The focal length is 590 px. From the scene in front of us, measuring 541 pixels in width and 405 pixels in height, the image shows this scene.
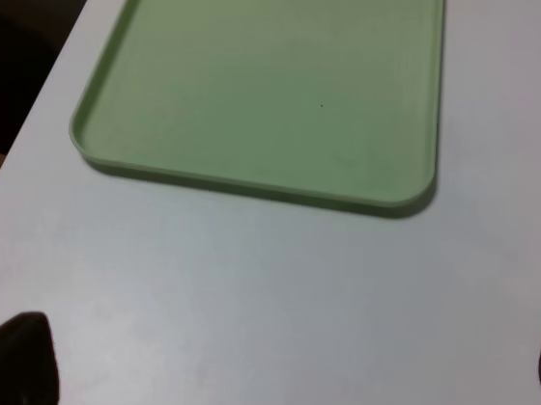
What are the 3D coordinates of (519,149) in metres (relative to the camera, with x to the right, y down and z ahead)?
(0.162, -0.034, 0.386)

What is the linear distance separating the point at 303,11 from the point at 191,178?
168 millimetres

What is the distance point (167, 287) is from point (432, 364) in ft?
0.505

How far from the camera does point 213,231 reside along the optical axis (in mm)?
362

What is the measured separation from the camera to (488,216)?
36.2 centimetres

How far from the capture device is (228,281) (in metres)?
0.345

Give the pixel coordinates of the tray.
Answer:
(280, 85)

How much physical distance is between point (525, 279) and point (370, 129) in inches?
5.21

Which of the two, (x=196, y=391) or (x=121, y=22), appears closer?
(x=196, y=391)

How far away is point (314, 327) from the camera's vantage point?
1.083 feet

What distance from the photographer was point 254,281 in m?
0.345

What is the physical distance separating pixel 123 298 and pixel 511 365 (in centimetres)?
21.8

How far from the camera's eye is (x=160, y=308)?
13.32 inches

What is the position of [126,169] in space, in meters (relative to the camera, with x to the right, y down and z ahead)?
(-0.094, -0.022, 0.383)

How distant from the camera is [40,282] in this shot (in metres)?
0.348

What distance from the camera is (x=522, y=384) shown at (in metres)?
0.314

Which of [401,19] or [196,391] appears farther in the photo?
[401,19]

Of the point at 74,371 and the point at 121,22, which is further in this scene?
the point at 121,22
